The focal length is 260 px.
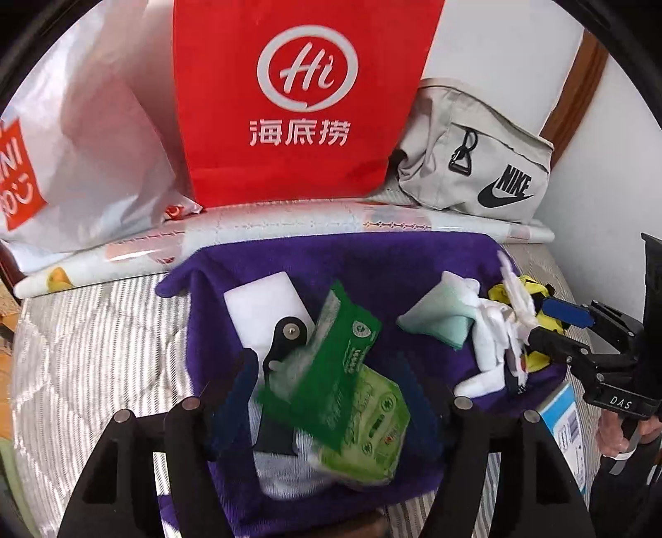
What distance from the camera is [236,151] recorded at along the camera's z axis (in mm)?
208

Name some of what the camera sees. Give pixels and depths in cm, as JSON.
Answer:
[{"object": "green sachet", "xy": [331, 364], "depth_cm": 14.7}]

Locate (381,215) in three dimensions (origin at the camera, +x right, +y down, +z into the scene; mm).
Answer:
(55, -73, 246)

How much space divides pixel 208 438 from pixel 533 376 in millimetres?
301

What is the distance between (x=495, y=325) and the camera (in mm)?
167

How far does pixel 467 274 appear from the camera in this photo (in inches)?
10.44

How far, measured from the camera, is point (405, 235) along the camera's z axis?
0.784 feet

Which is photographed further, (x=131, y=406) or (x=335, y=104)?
(x=335, y=104)

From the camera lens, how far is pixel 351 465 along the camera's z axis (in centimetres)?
11.9

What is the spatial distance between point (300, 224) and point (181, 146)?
0.514 feet

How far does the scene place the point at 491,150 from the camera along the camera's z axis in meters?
0.247

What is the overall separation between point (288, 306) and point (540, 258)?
480mm

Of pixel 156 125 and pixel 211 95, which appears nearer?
pixel 211 95

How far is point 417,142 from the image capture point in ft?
0.871

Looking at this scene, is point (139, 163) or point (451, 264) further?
point (451, 264)

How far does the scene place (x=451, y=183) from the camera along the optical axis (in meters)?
0.274

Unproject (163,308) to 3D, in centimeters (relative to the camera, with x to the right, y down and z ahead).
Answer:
(-14.4, 1.8, 19.0)

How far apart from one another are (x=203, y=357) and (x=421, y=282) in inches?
8.28
